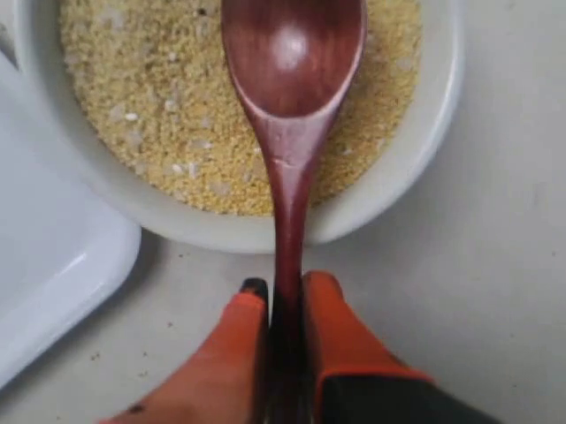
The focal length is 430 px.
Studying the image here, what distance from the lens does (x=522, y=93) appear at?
0.202m

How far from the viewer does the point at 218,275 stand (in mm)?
180

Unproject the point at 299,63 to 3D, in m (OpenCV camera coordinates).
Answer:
(0.005, -0.035, 0.115)

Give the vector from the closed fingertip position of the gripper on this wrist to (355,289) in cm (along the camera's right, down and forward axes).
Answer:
(3.1, 0.9, 7.4)

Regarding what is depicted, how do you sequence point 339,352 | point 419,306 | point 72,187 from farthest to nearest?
point 419,306 → point 72,187 → point 339,352

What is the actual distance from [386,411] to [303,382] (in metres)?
0.047

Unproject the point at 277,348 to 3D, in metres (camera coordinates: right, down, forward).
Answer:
(-0.001, 0.037, 0.105)

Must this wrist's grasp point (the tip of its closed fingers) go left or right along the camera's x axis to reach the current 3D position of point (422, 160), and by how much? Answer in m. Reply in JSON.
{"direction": "right", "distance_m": 0.042}

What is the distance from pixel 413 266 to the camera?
0.199m

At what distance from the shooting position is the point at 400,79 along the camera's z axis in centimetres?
14.3

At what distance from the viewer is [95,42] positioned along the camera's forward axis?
120mm

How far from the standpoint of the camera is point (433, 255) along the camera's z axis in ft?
0.657

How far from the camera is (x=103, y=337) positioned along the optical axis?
0.173 m

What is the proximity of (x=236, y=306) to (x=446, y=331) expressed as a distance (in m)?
0.143

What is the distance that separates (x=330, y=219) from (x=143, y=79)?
68 mm

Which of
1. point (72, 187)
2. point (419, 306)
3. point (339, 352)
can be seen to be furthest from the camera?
point (419, 306)

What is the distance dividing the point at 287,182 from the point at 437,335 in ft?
0.445

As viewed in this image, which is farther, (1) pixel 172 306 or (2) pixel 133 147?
(1) pixel 172 306

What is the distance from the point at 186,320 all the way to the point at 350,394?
0.413 feet

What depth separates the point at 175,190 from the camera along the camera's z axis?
129 millimetres

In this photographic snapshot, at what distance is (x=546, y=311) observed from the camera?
217 mm

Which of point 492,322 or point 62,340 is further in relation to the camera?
point 492,322

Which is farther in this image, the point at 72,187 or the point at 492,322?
the point at 492,322

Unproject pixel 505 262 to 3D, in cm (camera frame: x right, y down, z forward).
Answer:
(10.6, 3.3, 20.9)

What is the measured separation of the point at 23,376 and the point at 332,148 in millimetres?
146

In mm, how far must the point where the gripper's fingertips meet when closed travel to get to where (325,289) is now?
19

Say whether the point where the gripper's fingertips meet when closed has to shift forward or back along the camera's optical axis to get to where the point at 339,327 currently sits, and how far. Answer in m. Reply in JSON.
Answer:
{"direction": "back", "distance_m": 0.032}
